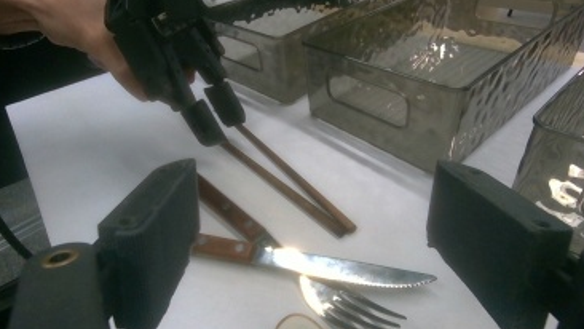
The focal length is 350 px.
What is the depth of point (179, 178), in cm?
8.7
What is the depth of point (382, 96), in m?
0.306
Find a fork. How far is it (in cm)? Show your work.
Position in the image: (348, 312)
Opposite edges: (338, 327), (355, 292)
Apparent span = √((355 - 338)² + (327 - 292)²) = 39 px
Physical span ≈ 2.1 cm
Depth = focal length × physical span / apparent span = 350 × 2.1 / 39 = 18.8 cm
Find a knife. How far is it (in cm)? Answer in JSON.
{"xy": [257, 251], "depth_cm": 22.3}
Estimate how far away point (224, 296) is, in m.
0.211
